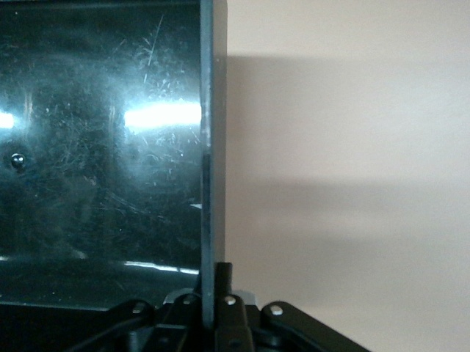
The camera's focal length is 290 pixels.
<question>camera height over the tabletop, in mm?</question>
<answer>The camera is at 298 mm.</answer>
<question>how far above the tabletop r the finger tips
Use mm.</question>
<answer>The tips are 141 mm up.</answer>
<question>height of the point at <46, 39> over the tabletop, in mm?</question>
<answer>Its height is 94 mm.</answer>
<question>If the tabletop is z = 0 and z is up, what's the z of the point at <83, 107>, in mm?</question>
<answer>Its height is 95 mm.</answer>
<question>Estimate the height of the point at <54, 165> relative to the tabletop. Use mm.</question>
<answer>It's 92 mm up.</answer>
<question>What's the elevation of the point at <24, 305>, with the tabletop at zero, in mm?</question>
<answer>It's 92 mm up.</answer>
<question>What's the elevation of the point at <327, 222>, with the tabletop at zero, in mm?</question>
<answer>Its height is 0 mm.</answer>
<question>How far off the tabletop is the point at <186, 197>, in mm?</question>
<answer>Its height is 98 mm.</answer>
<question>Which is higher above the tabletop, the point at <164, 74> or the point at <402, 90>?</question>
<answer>It's the point at <164, 74>.</answer>
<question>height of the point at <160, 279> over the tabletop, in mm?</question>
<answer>Its height is 97 mm.</answer>
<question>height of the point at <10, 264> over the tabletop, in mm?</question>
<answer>Its height is 88 mm.</answer>
